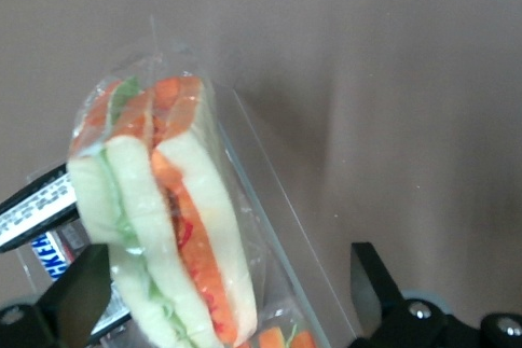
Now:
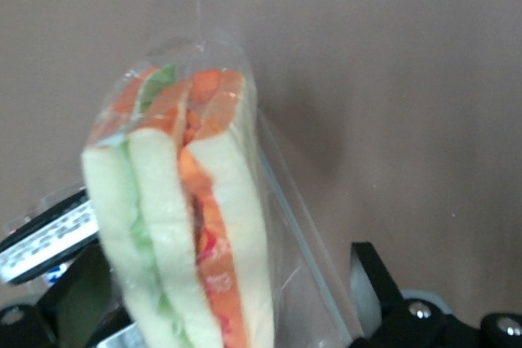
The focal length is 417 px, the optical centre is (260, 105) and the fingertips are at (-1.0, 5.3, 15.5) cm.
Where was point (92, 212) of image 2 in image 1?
[68, 186]
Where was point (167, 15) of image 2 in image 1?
[145, 8]
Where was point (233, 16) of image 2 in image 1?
[209, 10]
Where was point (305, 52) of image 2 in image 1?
[279, 41]
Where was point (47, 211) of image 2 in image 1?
[29, 185]
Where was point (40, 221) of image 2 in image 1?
[22, 194]
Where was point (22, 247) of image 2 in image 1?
[6, 218]
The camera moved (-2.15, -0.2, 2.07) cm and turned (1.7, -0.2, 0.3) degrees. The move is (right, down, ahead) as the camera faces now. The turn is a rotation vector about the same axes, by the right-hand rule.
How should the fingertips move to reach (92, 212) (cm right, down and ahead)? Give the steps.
Match in image 1: (68, 186)
Lens distortion: small
Without the rotation = (68, 186) rotated by (-1.7, 0.2, -0.3) degrees = (69, 200)
Disparity in x = 69 - 92 = -23 px
Pixels from centre = 69 - 260 = -191 px
Depth = (focal length × move right - pixels from centre × move ahead) / disparity = (417 × (-2.15) - (-191) × 2.07) / (-23) = (-896.55 - (-395.37)) / (-23) = -501.18 / (-23) = 21.8 cm
Right of the camera ≈ -8.9 cm
Down from the camera ≈ 5.7 cm
Offset = (right, down, depth) - fingertips = (-8.9, 5.7, 21.8) - (-1.0, 5.3, 15.5) = (-7.9, 0.4, 6.3) cm
Would closing now pinch that exact spot? no
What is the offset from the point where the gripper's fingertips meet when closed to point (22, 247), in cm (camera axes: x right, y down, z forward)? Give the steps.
Match in image 1: (6, 218)
Lens distortion: small
Without the rotation = (6, 218) rotated by (-1.7, 0.2, -0.3) degrees = (6, 232)
Disparity in x = 6 - 22 = -16 px
Pixels from centre = 6 - 260 = -254 px
Depth = (focal length × move right - pixels from centre × move ahead) / disparity = (417 × (-2.15) - (-254) × 2.07) / (-16) = (-896.55 - (-525.78)) / (-16) = -370.77 / (-16) = 23.2 cm
Right of the camera ≈ -13.4 cm
Down from the camera ≈ 8.0 cm
Offset = (right, down, depth) - fingertips = (-13.4, 8.0, 23.2) - (-1.0, 5.3, 15.5) = (-12.4, 2.7, 7.7) cm
Would closing now pinch that exact spot? no
